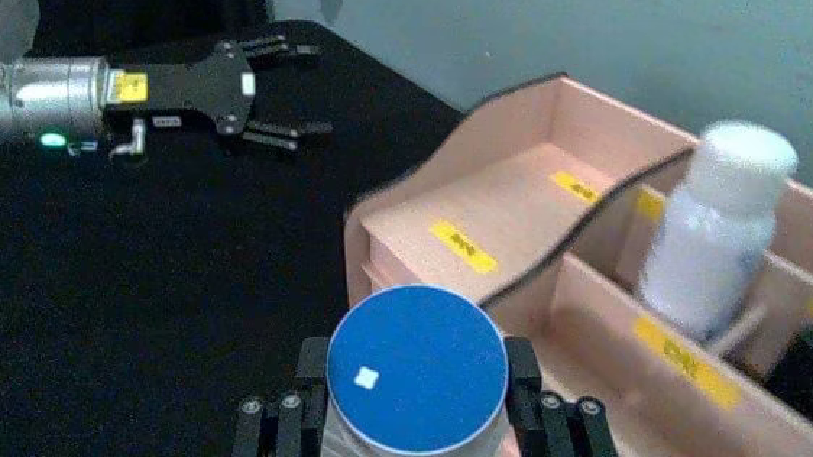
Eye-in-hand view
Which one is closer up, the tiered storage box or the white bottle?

The white bottle is closer.

